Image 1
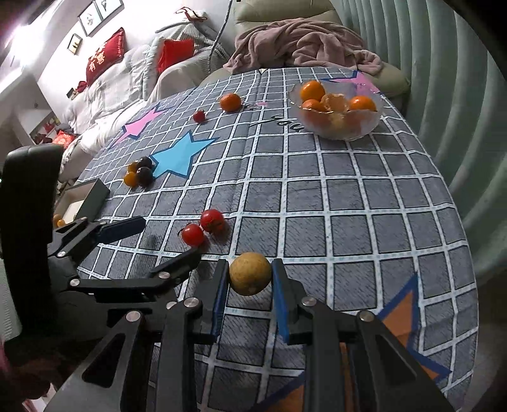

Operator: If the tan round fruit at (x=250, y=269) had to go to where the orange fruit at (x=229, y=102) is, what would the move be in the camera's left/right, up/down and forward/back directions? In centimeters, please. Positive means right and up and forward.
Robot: (-3.4, +23.1, +19.4)
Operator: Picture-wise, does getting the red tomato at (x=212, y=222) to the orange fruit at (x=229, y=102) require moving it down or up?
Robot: up
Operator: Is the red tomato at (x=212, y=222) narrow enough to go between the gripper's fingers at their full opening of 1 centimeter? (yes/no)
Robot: no
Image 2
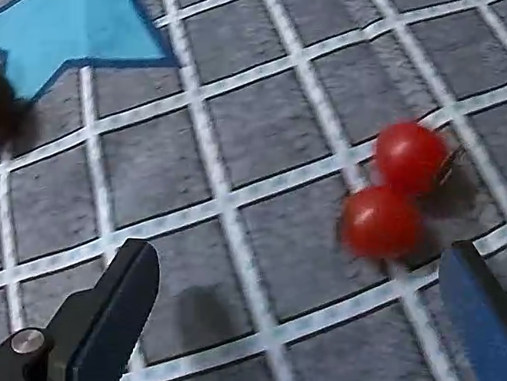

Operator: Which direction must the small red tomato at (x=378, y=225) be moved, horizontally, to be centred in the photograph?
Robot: left
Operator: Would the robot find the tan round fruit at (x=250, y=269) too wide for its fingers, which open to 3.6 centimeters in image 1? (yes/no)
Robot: no
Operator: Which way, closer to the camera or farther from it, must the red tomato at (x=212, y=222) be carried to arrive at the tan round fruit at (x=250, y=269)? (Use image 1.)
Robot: closer
